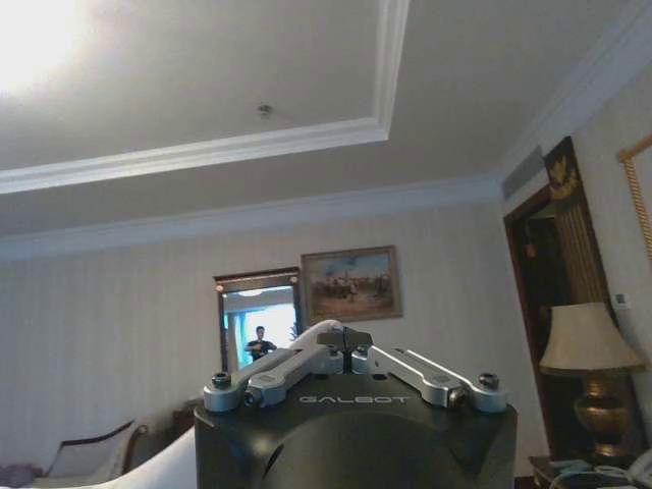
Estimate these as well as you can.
camera-to-spot at pixel (595,154) distance:
2.08 meters
the spot at pixel (247,225) distance from viewpoint:
3.64 meters
distance the spot at pixel (527,395) to the spot at pixel (247,225):
2.72 meters
